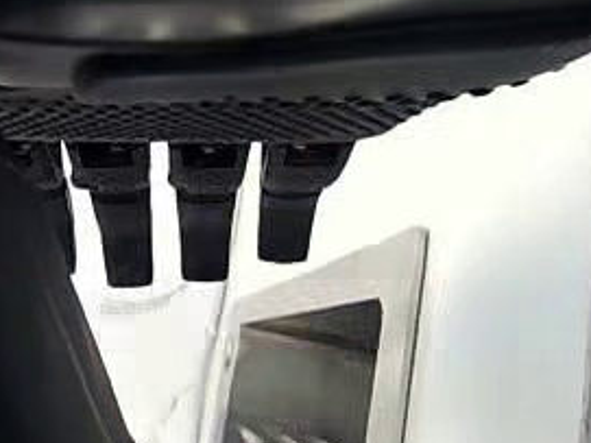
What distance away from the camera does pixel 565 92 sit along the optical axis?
18.5cm

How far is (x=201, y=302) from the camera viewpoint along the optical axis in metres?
0.682

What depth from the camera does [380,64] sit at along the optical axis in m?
0.064

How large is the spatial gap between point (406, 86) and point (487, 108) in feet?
0.524

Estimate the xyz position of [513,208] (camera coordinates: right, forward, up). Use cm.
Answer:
(5.8, 19.5, 0.4)

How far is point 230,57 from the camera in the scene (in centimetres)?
6.1

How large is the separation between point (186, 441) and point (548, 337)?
22.13 inches

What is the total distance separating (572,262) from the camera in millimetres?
169

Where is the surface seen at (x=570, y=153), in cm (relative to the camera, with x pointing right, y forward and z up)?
(6.6, 17.8, 1.7)

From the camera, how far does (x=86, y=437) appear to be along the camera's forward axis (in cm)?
6.7

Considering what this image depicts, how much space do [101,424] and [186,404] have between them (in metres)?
0.629

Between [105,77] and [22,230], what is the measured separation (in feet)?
0.057

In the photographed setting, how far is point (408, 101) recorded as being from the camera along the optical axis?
0.079 meters

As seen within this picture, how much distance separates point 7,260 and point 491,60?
5.0cm

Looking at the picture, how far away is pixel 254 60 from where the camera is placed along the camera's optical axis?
6.2cm

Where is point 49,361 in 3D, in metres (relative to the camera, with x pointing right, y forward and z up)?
(-0.024, 0.062, -0.014)

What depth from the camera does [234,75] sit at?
0.208 feet
